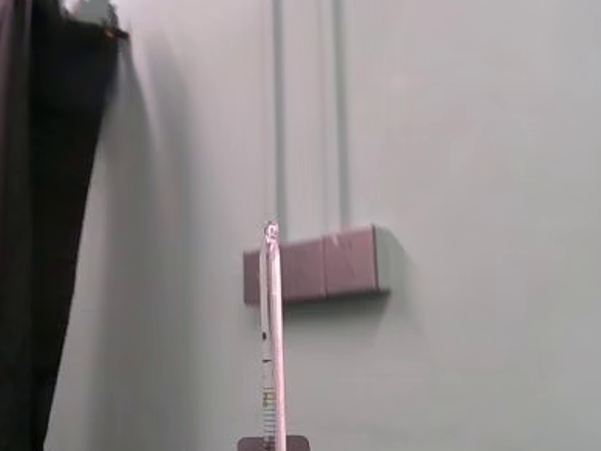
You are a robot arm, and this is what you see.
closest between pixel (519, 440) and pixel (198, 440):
pixel (519, 440)
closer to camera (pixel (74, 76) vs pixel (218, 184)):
pixel (218, 184)
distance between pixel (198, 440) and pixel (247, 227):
392 millimeters
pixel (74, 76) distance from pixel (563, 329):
1185 millimeters
